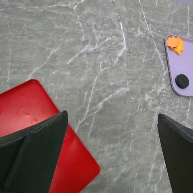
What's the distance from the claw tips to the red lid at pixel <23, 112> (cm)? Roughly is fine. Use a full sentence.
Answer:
The red lid at pixel <23, 112> lies roughly 25 centimetres from the fingertips.
